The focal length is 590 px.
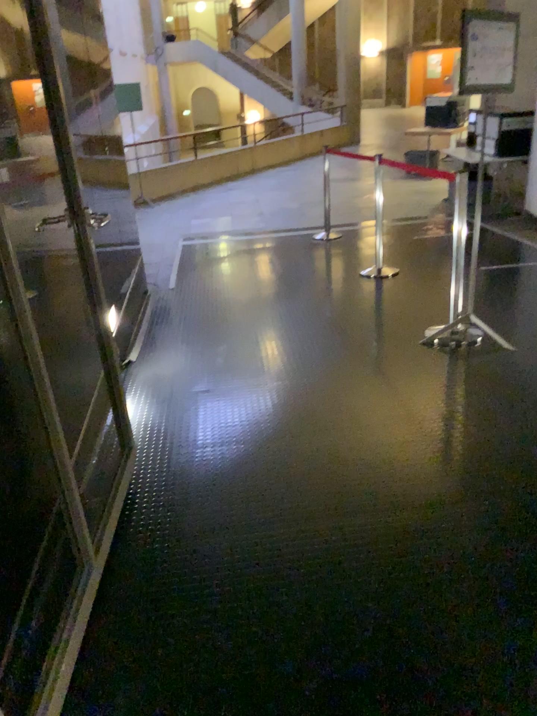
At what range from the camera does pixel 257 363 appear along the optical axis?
3514 mm

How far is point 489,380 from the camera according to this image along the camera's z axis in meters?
3.09

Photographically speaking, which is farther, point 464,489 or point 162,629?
point 464,489

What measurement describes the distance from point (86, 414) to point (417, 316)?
2.61 meters

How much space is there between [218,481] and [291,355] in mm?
1299

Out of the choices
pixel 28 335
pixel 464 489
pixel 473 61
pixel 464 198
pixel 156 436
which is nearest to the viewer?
pixel 28 335

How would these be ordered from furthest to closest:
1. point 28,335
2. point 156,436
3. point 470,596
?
point 156,436 → point 470,596 → point 28,335

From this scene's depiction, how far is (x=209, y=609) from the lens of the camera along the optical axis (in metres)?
1.82

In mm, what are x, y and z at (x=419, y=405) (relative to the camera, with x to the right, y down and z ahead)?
(748, 272, 2908)

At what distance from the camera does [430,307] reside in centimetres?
408

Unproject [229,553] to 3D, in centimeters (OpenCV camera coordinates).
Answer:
(-13, 70, 203)

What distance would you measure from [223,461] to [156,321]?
192cm

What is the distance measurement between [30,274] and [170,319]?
8.92 feet

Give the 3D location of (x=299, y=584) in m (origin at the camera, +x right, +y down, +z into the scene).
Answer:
(0.10, 0.75, 1.88)

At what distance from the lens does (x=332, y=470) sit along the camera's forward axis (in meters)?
2.46

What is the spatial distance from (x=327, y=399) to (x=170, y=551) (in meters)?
1.25

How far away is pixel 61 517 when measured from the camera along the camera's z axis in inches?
66.9

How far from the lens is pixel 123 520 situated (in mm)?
2244

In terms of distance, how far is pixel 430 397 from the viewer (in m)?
2.98

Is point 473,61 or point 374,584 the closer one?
point 374,584

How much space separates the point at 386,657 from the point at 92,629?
855mm

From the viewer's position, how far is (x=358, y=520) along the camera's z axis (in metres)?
2.16

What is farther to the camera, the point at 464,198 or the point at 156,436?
the point at 464,198
